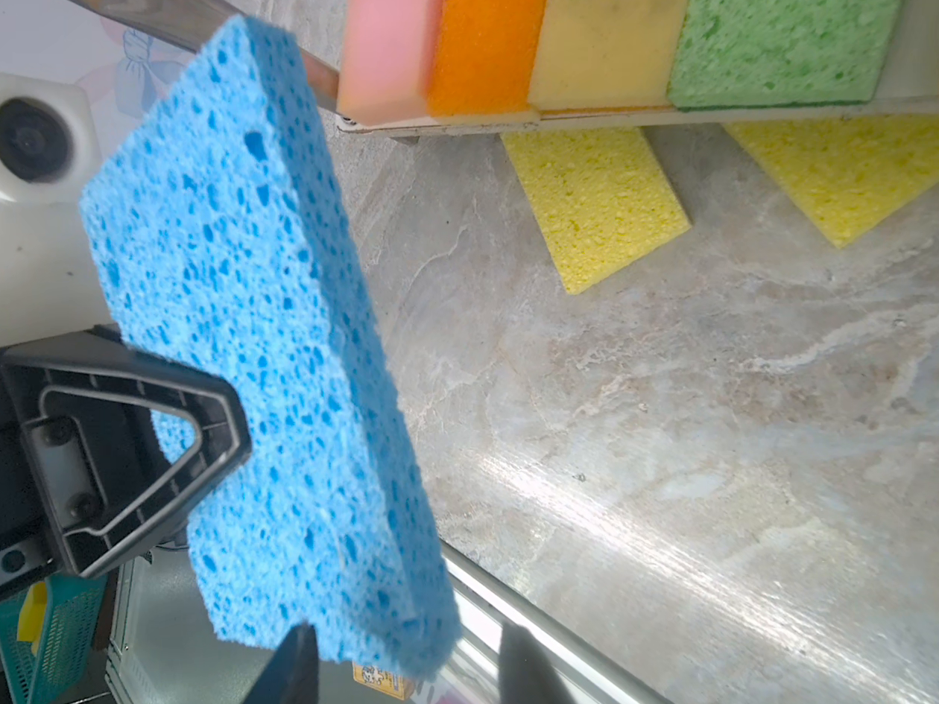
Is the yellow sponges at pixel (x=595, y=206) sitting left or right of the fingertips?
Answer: right
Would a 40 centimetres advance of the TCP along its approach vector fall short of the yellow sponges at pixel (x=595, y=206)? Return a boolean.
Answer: false
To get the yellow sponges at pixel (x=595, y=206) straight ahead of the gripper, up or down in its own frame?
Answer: up
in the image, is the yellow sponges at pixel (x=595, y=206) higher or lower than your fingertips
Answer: higher
